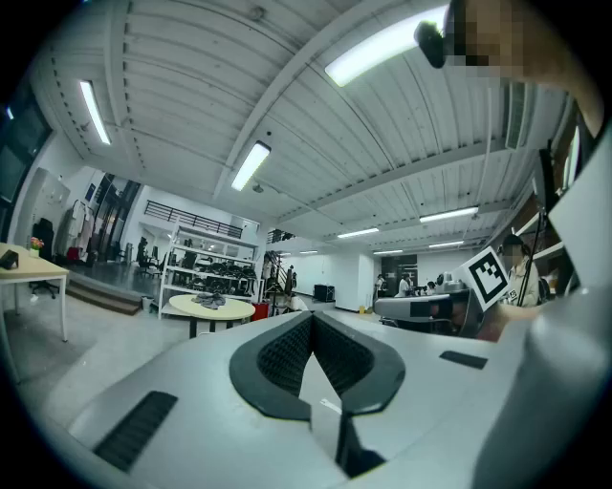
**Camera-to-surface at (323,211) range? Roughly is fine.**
3.7 meters

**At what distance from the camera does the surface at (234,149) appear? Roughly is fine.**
1.6 meters

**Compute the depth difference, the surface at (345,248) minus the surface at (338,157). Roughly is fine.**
4.0 meters

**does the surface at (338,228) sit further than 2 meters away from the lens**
yes

